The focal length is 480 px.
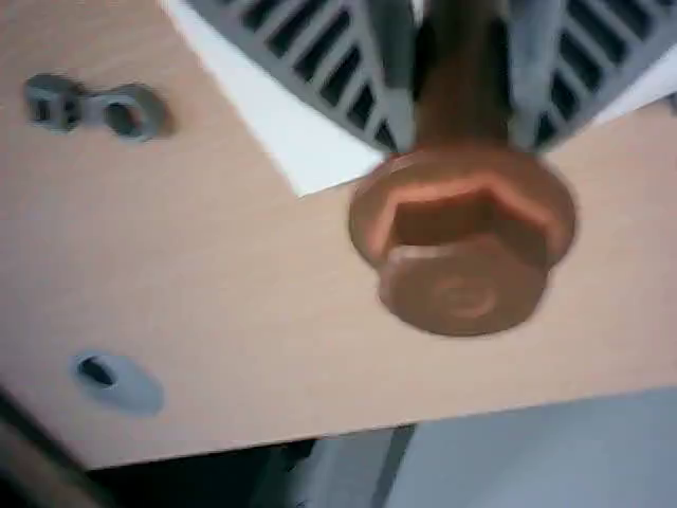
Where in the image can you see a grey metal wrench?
(96, 106)

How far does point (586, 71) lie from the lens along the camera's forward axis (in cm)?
7.2

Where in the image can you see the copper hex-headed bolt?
(462,243)
